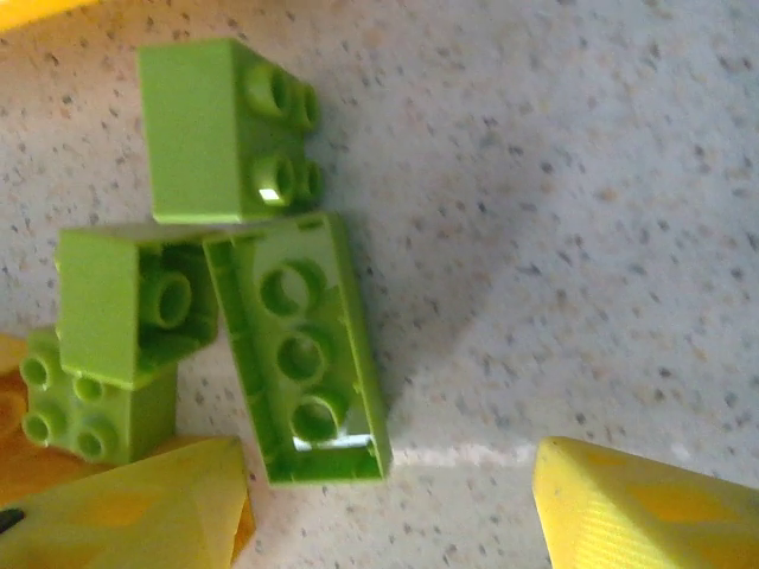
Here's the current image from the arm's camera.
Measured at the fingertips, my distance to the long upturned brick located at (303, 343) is 3 cm.
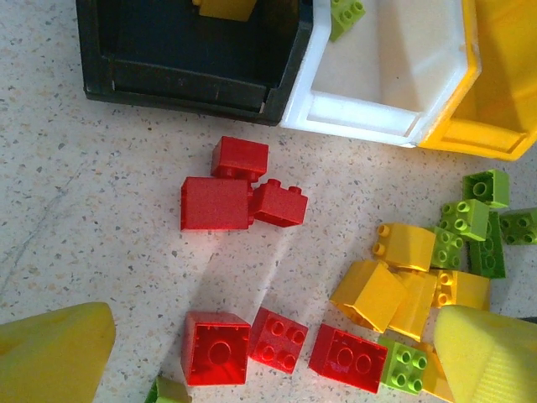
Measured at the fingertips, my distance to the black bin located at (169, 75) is 16 cm.
